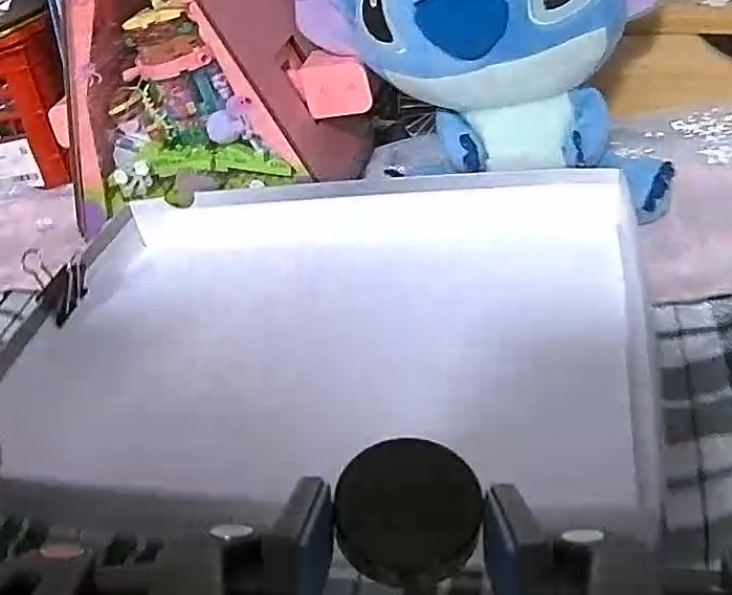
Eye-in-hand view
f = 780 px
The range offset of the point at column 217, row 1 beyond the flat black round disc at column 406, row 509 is 259 millimetres.
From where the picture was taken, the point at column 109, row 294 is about 439 millimetres away.
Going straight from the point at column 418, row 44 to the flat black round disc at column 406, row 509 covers 293 millimetres.
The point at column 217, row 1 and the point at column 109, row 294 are 178 millimetres apart.
